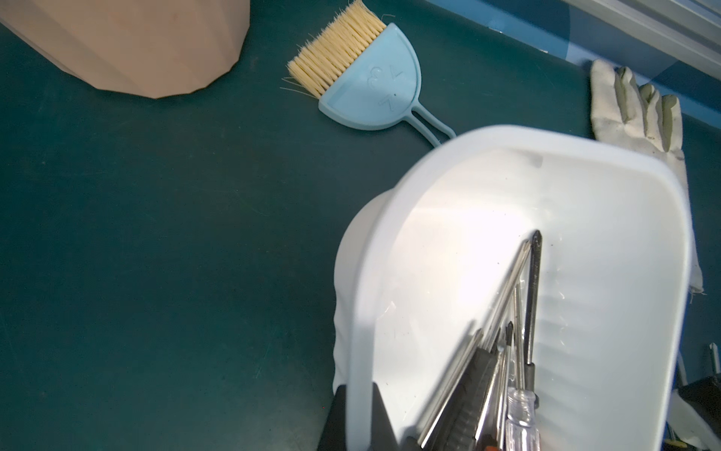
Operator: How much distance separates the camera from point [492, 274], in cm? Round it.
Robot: 16 centimeters.
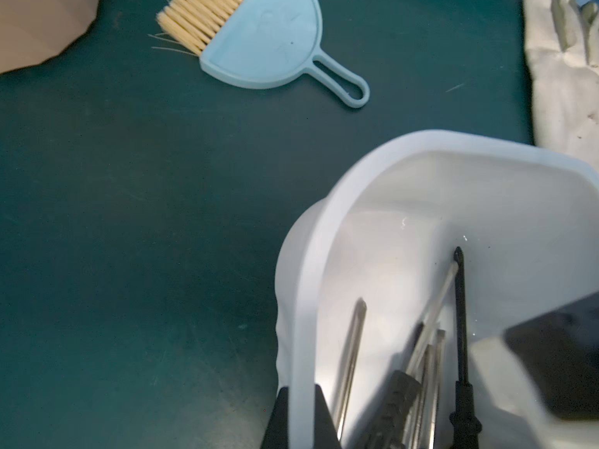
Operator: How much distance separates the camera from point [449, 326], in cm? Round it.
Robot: 17 centimeters.
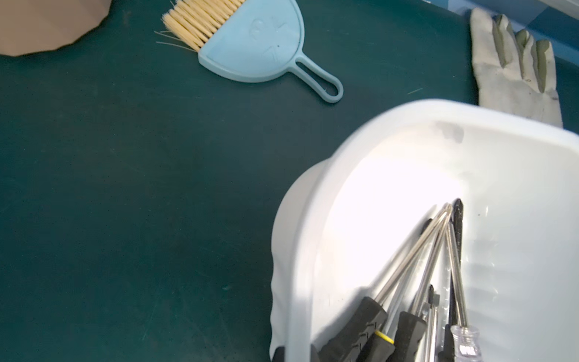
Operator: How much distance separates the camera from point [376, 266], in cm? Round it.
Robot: 16 centimeters.
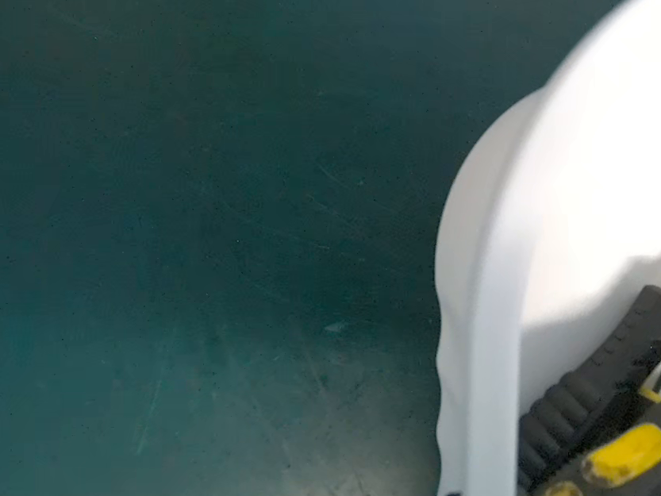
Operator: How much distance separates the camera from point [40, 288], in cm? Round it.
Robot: 17 centimeters.
